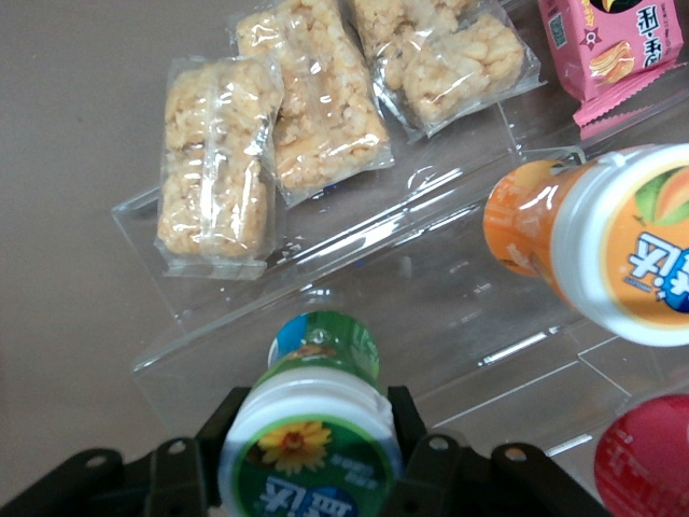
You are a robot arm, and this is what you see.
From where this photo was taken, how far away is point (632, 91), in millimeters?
209 millimeters
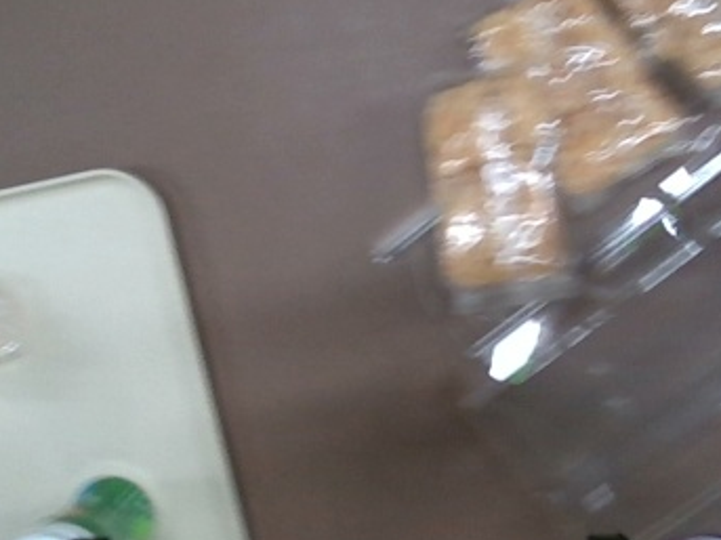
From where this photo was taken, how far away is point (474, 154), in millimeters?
396 millimeters
